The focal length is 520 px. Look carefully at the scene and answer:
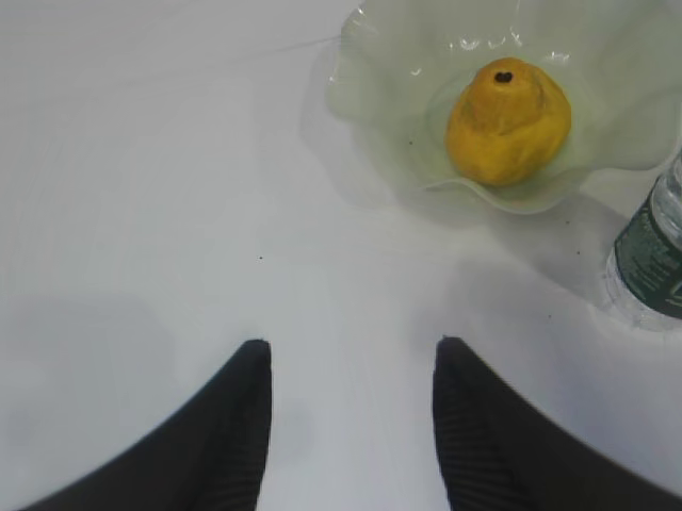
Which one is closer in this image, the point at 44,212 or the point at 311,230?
the point at 311,230

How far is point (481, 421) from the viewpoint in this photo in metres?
0.084

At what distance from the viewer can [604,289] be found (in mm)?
303

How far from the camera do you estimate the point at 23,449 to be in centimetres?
30.8

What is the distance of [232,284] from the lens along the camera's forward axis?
1.118 feet

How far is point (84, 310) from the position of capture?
0.348 metres

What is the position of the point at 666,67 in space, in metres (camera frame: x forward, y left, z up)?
(0.318, -0.196, 0.103)

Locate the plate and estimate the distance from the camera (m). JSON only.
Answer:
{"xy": [369, 97], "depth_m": 0.358}

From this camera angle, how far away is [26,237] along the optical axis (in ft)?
1.265

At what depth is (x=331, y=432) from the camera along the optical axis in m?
0.286

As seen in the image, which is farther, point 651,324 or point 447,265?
point 447,265

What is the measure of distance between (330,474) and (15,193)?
322 millimetres

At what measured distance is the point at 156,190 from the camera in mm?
389

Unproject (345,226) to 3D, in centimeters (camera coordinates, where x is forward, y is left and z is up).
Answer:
(35.0, -0.3, 0.8)

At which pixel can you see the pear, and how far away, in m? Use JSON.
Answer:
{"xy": [509, 120], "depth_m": 0.290}

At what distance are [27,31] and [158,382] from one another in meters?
0.397

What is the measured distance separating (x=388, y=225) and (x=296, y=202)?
67mm

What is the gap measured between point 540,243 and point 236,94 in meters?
0.261

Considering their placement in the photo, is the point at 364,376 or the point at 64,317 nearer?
the point at 364,376
